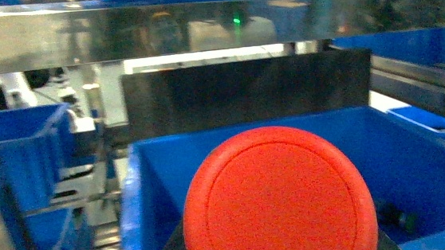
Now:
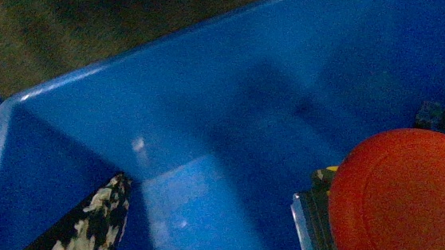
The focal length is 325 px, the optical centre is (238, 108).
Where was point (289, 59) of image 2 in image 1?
hidden
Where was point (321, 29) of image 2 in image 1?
hidden
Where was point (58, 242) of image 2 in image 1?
on the gripper
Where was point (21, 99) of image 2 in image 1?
[143, 143]
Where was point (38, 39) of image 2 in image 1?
[161, 114]
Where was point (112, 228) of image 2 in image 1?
on the gripper
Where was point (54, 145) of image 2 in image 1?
[148, 174]
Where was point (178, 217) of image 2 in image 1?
hidden
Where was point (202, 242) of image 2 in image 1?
out of view
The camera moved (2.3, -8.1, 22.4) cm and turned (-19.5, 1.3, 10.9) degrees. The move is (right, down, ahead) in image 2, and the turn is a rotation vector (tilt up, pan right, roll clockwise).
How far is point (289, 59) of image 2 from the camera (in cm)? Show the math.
Match in image 1: hidden, so can't triangulate
Depth by eye ≈ 37.5 cm
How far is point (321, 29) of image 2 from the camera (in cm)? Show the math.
Match in image 1: hidden, so can't triangulate
Depth by eye ≈ 36.8 cm
